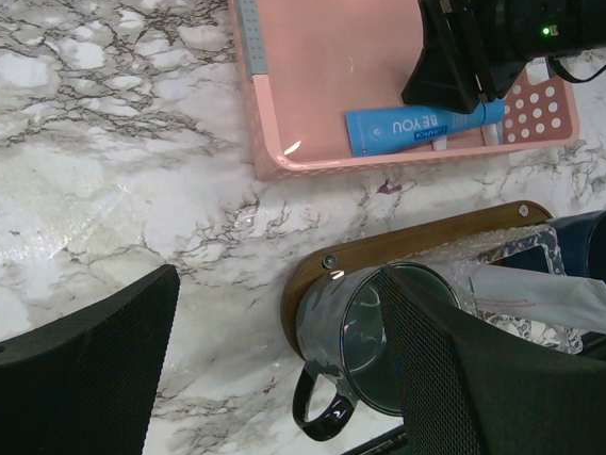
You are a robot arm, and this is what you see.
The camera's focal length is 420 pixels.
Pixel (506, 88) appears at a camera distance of thirty-two centimetres.
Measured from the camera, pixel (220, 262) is thirty-three centimetres away.
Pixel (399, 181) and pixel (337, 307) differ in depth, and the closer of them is pixel (337, 307).
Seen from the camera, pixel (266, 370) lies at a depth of thirty-three centimetres.
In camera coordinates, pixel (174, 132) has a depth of thirty-three centimetres.
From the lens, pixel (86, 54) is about thirty-one centimetres away.
